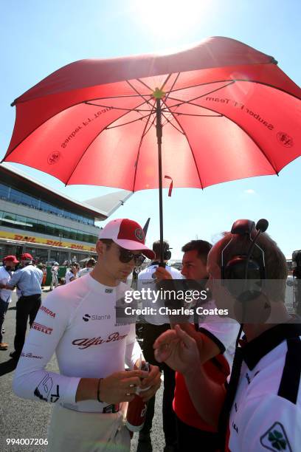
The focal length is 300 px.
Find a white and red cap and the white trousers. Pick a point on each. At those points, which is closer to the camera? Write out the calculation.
White and red cap: pixel (127, 235), depth ≈ 122.7 cm
White trousers: pixel (87, 432), depth ≈ 103.6 cm
Depths: 103.6 < 122.7
Closer: white trousers
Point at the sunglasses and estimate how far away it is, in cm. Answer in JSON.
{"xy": [130, 256], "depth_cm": 121.6}
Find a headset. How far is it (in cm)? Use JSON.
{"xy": [245, 263], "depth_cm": 77.0}
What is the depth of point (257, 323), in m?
0.75
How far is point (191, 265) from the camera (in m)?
1.56
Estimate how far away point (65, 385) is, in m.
0.99
